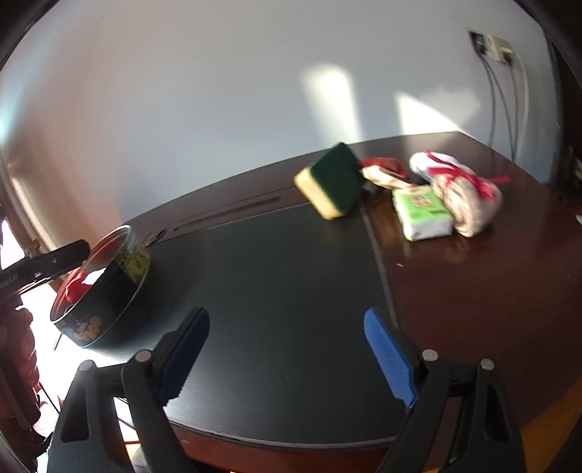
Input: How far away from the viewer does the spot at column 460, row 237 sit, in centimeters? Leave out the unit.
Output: 18.6
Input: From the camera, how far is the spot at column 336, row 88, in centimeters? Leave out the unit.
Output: 43.1
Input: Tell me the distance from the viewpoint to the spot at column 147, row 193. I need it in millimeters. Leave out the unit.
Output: 631
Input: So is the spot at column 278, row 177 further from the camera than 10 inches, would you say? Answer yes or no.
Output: yes
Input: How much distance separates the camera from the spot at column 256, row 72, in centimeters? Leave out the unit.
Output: 41.8
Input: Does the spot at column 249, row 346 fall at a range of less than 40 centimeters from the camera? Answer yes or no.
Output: yes
